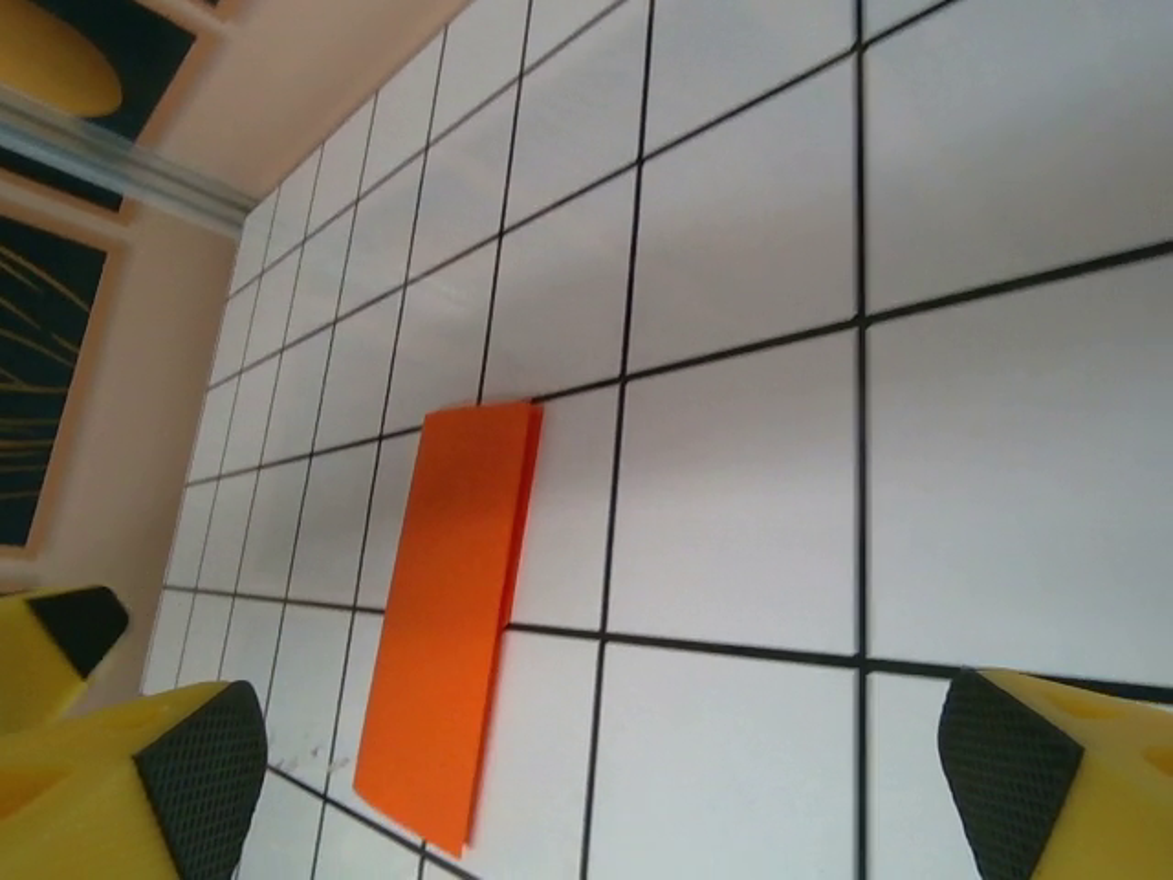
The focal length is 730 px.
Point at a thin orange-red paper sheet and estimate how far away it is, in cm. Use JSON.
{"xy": [422, 750], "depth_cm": 33.1}
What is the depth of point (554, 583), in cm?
29.2
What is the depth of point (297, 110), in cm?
66.0
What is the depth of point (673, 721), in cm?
23.6
